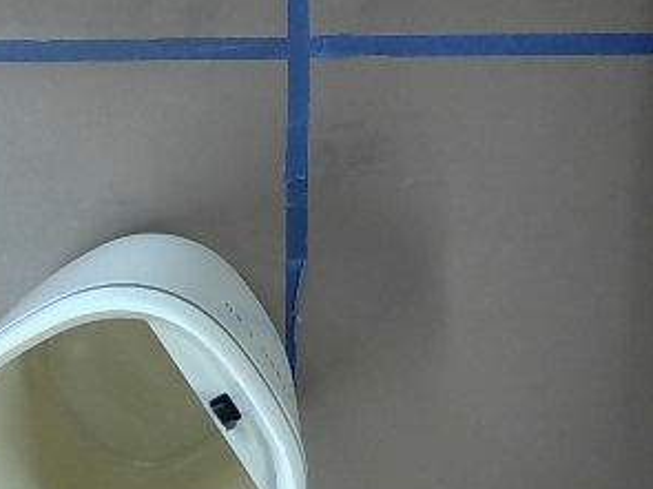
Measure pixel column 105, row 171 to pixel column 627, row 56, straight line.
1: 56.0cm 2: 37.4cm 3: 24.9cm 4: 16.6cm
3
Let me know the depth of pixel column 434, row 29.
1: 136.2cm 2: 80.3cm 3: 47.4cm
3
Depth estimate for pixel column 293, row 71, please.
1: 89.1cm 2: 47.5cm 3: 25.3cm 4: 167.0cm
2
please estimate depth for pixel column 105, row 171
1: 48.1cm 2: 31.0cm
1
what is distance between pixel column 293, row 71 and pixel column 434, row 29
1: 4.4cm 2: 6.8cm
2
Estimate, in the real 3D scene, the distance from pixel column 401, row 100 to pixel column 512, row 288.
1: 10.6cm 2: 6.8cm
1
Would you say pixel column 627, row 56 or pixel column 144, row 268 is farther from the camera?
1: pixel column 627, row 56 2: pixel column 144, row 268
1
